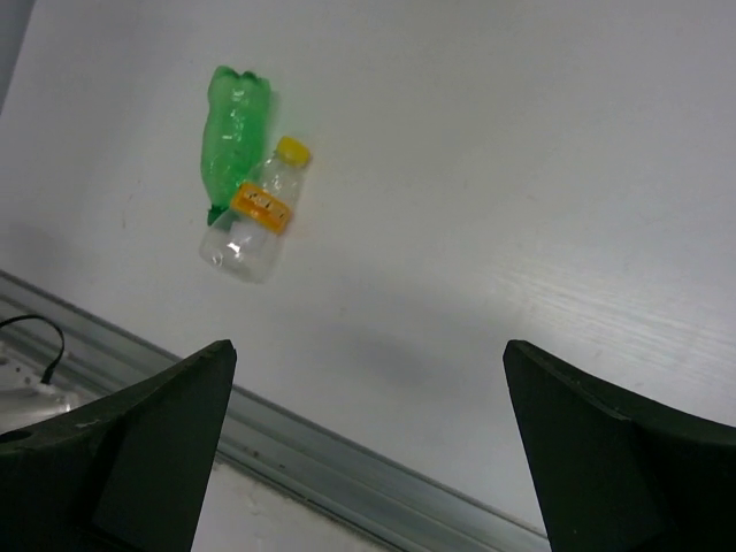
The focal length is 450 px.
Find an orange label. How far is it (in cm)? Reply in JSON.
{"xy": [251, 201], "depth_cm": 42.7}
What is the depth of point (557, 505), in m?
0.11
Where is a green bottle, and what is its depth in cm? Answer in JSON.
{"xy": [234, 143], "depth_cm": 44.7}
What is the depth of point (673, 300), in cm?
36.7
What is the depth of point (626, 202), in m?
0.38
